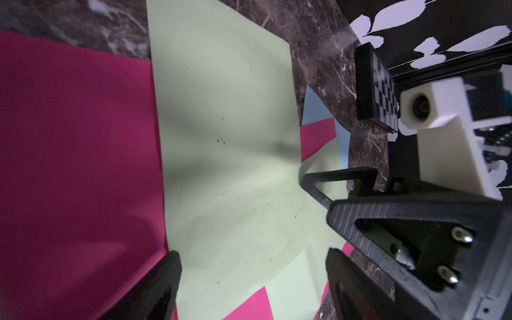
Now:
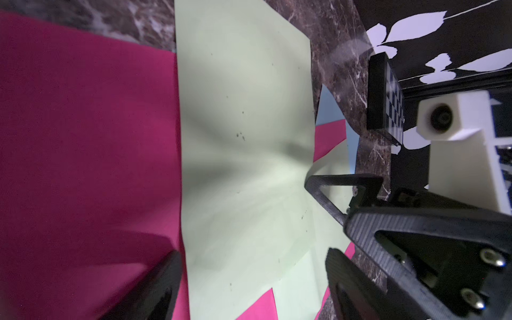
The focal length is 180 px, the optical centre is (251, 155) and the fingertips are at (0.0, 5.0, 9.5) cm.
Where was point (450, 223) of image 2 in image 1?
[421, 206]
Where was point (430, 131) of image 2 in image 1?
[413, 120]
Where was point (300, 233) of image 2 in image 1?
[294, 232]
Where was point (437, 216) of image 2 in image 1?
[410, 201]
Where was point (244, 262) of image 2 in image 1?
[232, 261]
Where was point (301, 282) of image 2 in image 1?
[296, 280]
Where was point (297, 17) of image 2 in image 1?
[272, 19]
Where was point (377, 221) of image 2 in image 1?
[355, 210]
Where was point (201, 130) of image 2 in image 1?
[181, 137]
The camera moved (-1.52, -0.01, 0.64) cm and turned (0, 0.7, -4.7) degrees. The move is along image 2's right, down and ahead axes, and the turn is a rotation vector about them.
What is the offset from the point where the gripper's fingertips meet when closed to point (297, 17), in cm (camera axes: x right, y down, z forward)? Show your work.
Match in image 1: (272, 19)
Lens distortion: small
With the camera's turn undone = (272, 19) rotated by (0, -0.7, 4.7) degrees = (281, 21)
Parallax in x = 281 - 297 = -16 px
Pixels from centre = 281 - 251 = 30 px
Depth = (focal length · move right - pixels from centre · move ahead) / parallax = (180 · (-1.52) - 30 · 0.64) / (-16) = (-273.6 - 19.2) / (-16) = -292.8 / (-16) = 18.3 cm
Right of the camera ≈ 4.7 cm
Down from the camera ≈ -13.2 cm
Offset = (right, down, depth) - fingertips = (4.7, -13.2, 18.3) - (0.0, 5.0, 9.5) = (4.7, -18.2, 8.8) cm
Would the fingertips close on that exact spot? no
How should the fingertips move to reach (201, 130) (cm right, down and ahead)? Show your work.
Match in image 1: (181, 137)
Lens distortion: small
With the camera's turn undone = (181, 137) rotated by (0, -0.7, 4.7) degrees = (180, 131)
Parallax in x = 180 - 201 = -21 px
Pixels from centre = 180 - 251 = -71 px
Depth = (focal length · move right - pixels from centre · move ahead) / parallax = (180 · (-1.52) - (-71) · 0.64) / (-21) = (-273.6 - (-45.44)) / (-21) = -228.16 / (-21) = 10.9 cm
Right of the camera = (x - centre x) · depth / focal length = (201 - 251) · 10.9 / 180 = -3.0 cm
Down from the camera = (y - centre y) · depth / focal length = (130 - 155) · 10.9 / 180 = -1.5 cm
Offset = (right, down, depth) - fingertips = (-3.0, -1.5, 10.9) - (0.0, 5.0, 9.5) = (-3.0, -6.5, 1.4) cm
Would the fingertips close on that exact spot? no
